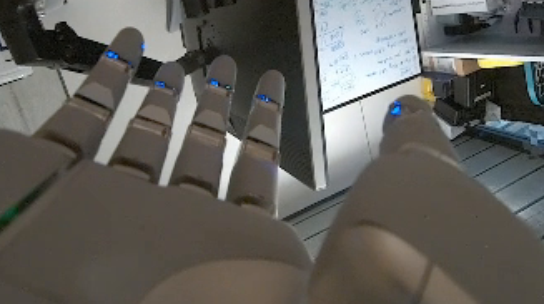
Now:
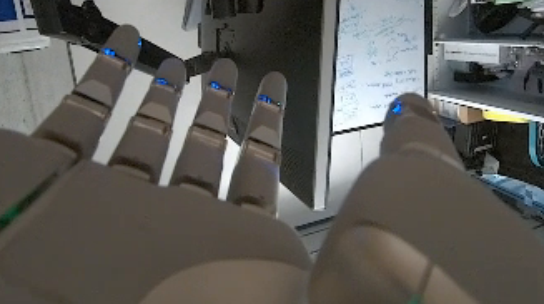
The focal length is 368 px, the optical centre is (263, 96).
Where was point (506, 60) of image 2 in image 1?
[494, 6]
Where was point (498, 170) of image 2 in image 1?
[500, 115]
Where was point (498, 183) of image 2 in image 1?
[502, 128]
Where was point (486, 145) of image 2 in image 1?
[485, 93]
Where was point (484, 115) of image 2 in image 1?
[480, 64]
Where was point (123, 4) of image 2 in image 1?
[105, 16]
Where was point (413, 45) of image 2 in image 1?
[400, 7]
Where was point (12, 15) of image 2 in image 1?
out of view
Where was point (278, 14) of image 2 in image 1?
[253, 2]
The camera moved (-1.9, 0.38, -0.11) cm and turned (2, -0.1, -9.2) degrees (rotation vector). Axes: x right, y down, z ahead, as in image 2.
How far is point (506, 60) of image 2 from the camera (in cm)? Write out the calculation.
Match in image 1: (494, 6)
Lens distortion: small, but non-square pixels can throw off triangulation
Depth by eye ≈ 211.2 cm
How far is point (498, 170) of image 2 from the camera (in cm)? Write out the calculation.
Match in image 1: (500, 115)
Lens distortion: small, but non-square pixels can throw off triangulation
Depth by eye ≈ 252.6 cm
